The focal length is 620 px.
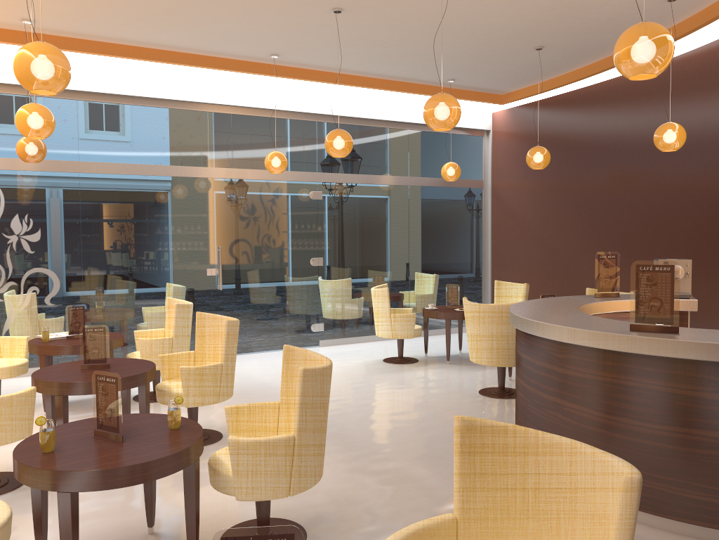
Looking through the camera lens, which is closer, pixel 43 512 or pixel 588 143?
pixel 43 512

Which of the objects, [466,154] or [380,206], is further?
[466,154]

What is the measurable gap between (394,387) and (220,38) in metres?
4.50

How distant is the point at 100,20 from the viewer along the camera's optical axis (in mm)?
6670

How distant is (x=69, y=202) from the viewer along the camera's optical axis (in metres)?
7.76

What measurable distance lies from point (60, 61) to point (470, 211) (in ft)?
26.7

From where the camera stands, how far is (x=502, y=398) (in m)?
6.38

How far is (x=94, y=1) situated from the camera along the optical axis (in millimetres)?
6117

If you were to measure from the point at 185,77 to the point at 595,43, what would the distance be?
207 inches

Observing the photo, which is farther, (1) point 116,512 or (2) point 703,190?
(2) point 703,190

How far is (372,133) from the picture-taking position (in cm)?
978

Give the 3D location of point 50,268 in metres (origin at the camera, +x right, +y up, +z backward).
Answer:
(-3.82, 0.02, -7.68)

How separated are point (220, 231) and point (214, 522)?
18.1ft

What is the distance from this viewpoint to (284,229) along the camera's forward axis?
9149mm

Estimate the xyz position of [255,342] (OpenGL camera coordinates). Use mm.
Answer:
(-1507, -1051, -9002)

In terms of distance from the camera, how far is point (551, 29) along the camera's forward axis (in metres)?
7.06

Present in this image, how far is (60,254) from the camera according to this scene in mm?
7729

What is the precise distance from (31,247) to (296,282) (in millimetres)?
3518

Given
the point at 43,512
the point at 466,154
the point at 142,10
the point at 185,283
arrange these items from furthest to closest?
the point at 466,154
the point at 185,283
the point at 142,10
the point at 43,512

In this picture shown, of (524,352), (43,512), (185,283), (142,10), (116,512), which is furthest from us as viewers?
(185,283)

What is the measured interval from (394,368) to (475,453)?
5.70 meters

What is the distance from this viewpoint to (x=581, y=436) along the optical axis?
151 inches

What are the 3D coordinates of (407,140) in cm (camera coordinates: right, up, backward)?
(78, 209, -1010)
